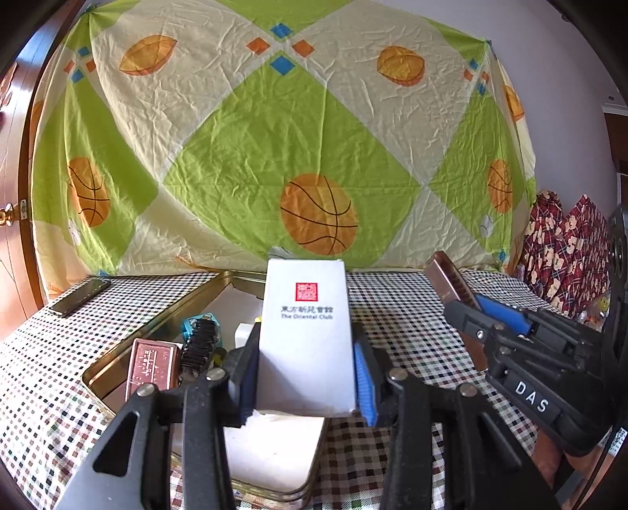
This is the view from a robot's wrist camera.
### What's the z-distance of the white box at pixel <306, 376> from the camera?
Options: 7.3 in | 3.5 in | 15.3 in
3.5 in

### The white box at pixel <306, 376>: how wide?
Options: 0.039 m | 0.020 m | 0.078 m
0.039 m

